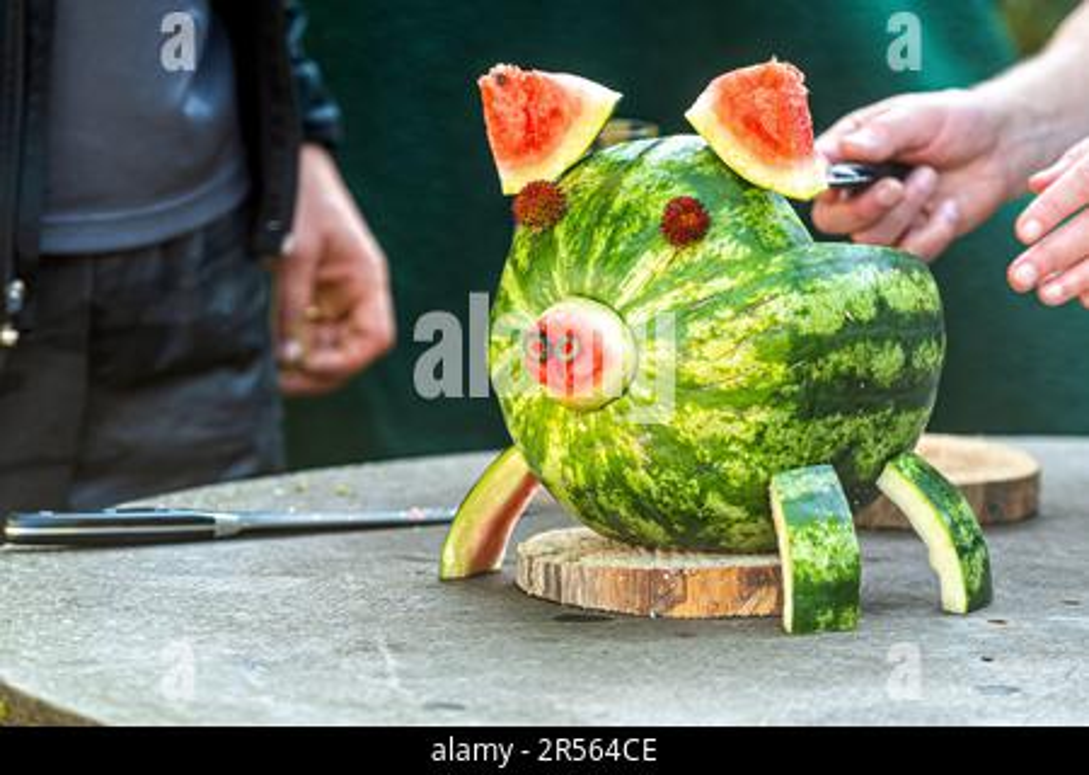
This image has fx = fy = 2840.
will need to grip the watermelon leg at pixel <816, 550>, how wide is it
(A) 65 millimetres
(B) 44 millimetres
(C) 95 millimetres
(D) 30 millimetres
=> B
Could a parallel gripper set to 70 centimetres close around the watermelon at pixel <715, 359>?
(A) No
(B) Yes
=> B
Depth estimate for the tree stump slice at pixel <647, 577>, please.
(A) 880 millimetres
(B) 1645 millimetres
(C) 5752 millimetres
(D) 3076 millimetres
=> B
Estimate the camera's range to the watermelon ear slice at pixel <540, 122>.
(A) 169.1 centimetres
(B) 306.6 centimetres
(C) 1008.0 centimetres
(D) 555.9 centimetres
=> A
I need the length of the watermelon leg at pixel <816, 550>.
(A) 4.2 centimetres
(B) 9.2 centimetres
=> B
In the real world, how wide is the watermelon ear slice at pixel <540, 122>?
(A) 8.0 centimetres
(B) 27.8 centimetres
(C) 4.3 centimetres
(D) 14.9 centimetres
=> A
